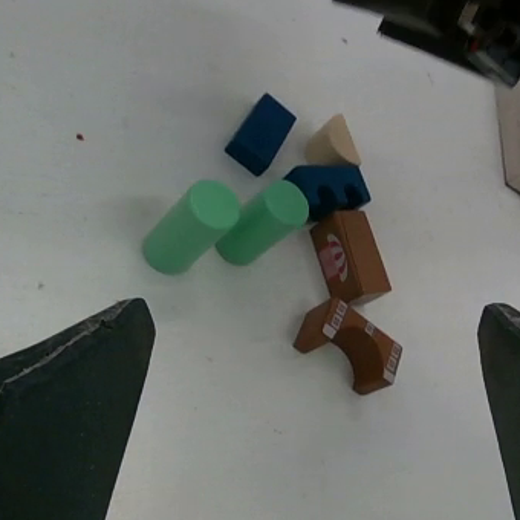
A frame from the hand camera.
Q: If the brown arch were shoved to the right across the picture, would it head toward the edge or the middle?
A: the edge
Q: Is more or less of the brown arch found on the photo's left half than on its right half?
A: less
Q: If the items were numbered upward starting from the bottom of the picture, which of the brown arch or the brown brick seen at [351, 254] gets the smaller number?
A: the brown arch
